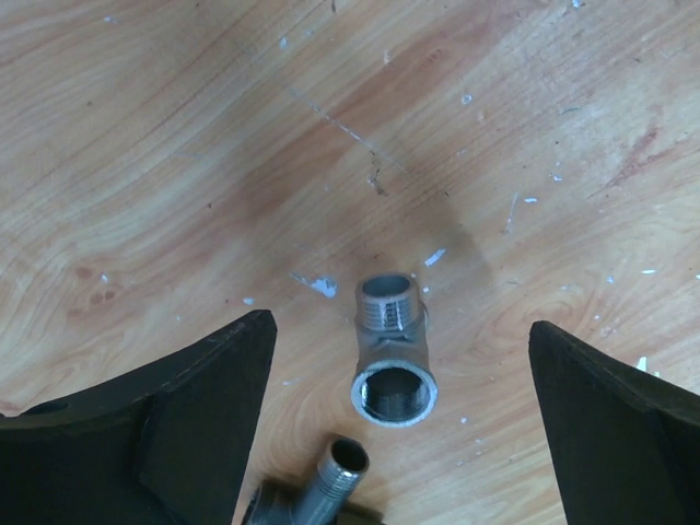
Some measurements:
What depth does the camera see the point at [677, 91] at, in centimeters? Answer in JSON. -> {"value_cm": 13.4}
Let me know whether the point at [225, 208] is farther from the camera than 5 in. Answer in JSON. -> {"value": true}
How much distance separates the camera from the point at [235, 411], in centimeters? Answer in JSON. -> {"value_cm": 12.1}
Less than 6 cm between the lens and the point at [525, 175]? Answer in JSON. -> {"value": false}
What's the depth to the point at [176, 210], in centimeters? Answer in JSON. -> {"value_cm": 16.6}
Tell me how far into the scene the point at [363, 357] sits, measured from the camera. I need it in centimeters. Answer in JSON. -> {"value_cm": 14.5}
